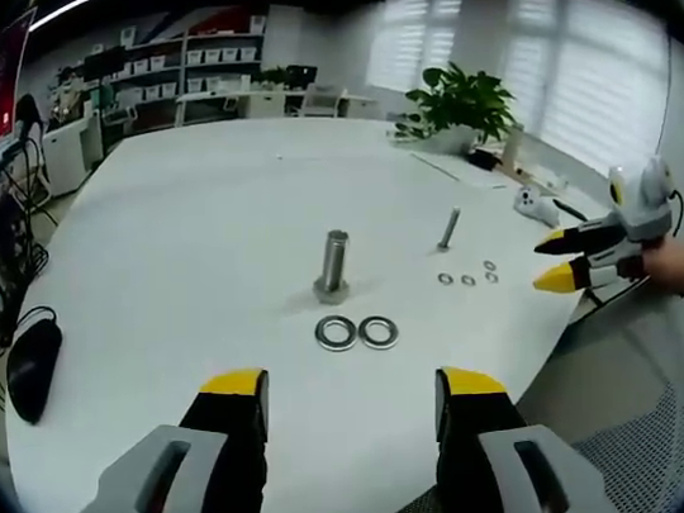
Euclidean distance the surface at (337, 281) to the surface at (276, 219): 16 cm
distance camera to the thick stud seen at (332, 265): 23 cm
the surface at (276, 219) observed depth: 36 cm
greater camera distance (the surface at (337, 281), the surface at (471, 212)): the surface at (471, 212)
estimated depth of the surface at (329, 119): 109 cm
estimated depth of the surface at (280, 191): 43 cm
